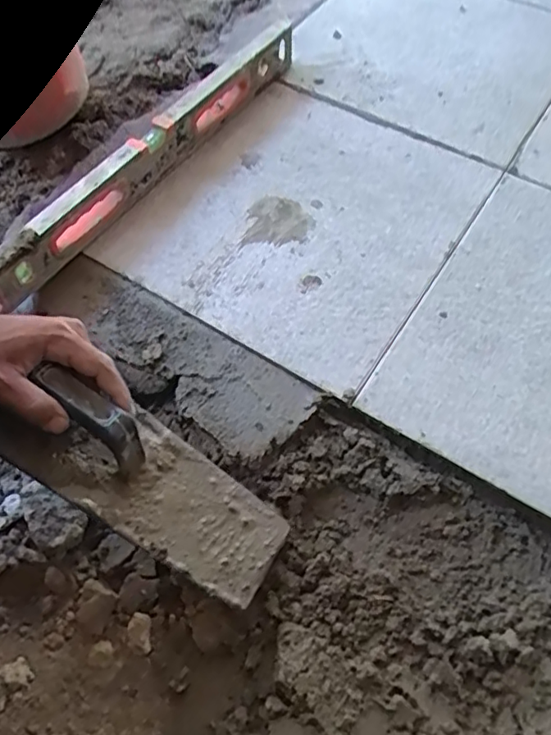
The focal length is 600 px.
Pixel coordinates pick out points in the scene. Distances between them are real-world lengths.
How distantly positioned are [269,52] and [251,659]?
0.76 meters

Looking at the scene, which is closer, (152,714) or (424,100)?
(152,714)

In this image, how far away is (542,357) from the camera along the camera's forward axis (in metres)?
0.61

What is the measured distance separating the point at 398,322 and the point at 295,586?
0.939 feet

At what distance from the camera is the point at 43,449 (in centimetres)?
49.9

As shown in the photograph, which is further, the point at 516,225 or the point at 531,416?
the point at 516,225

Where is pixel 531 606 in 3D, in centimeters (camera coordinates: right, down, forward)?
(22.1, 20.7, 52.1)

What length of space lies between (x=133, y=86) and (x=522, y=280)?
2.110ft

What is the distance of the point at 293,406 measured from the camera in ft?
1.93

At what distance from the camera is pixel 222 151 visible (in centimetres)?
77.8

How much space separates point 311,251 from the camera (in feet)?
2.25

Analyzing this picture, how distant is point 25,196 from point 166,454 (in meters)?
0.45

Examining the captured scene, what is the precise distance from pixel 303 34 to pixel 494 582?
2.744 feet

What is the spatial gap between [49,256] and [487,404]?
0.48m

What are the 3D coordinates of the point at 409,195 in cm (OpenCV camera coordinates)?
(16.7, -21.4, 74.1)

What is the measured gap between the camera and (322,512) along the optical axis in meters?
0.57

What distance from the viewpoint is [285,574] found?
533 millimetres

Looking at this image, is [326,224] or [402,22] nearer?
[326,224]

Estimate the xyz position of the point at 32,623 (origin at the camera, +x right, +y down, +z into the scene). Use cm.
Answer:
(-22.1, 23.2, 54.1)

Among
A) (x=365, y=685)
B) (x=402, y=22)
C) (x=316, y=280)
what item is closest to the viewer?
(x=365, y=685)

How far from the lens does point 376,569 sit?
53.8 cm

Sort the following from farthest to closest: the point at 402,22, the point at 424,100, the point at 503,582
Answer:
the point at 402,22 > the point at 424,100 > the point at 503,582

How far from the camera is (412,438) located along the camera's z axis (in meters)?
0.57
